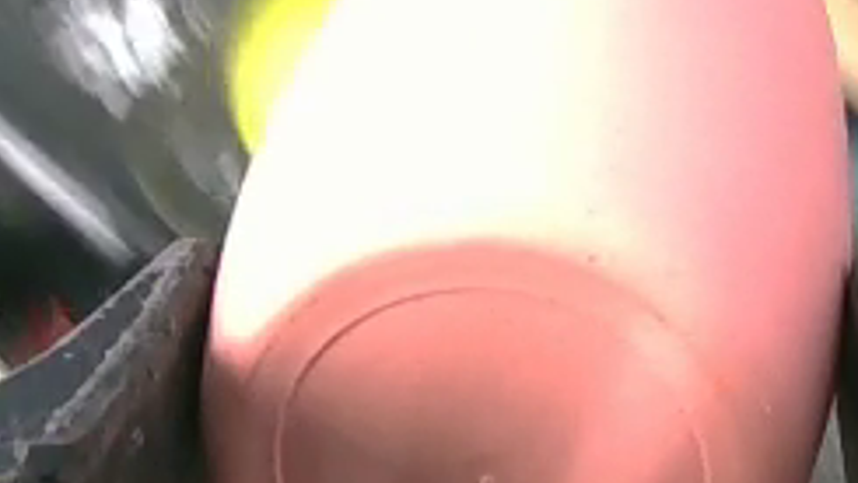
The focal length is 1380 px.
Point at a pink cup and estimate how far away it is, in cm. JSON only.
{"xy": [527, 309], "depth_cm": 11.1}
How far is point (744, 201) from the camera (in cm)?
12.4
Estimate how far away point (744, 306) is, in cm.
11.6
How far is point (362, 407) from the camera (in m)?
0.116
